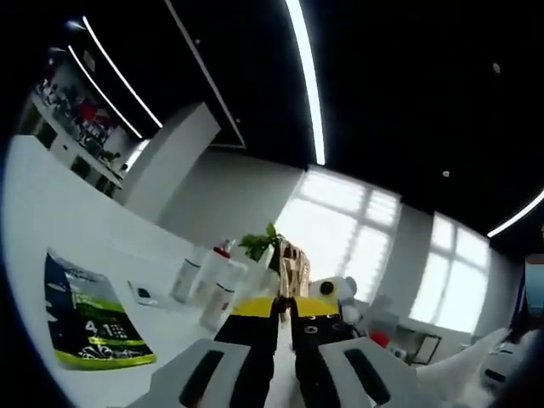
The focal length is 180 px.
I want to know how far the spot at (x=204, y=343) is from the camera. Report lengths in cm. -> 6 cm
distance from camera to the spot at (x=174, y=213), in cm? -> 312 cm
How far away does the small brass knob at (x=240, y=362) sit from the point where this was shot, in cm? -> not in frame
Find any bottles and give the pixel. -> (x=208, y=285)
